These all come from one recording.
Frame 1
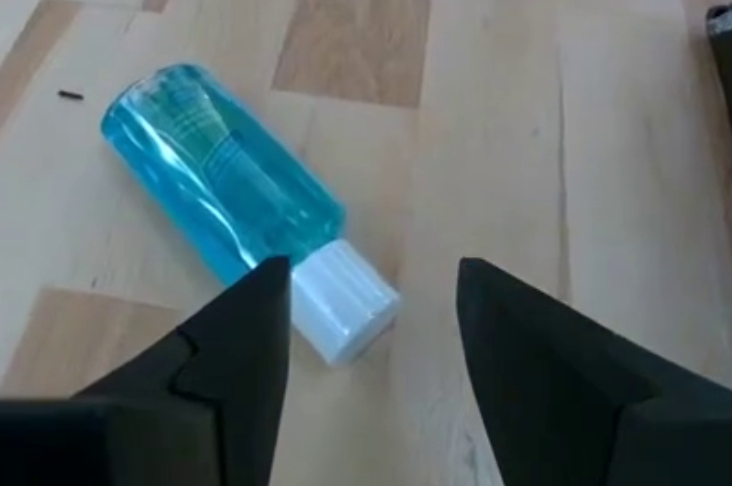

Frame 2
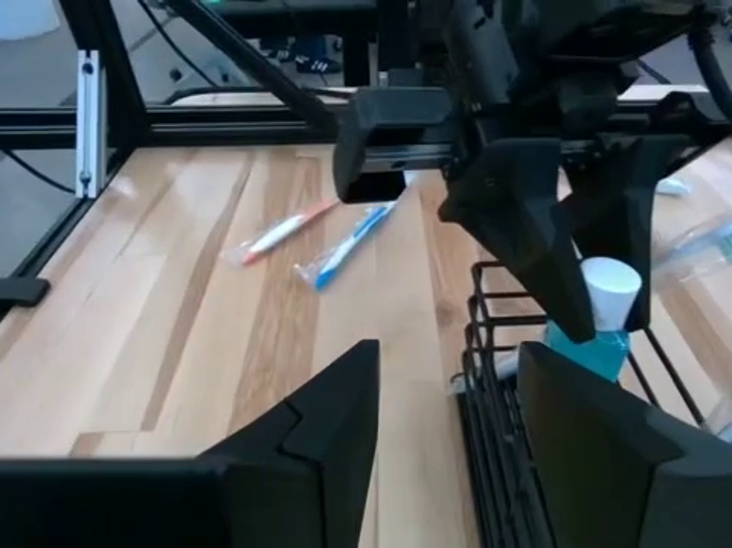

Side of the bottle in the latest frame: right.
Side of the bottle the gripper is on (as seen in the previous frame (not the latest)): right
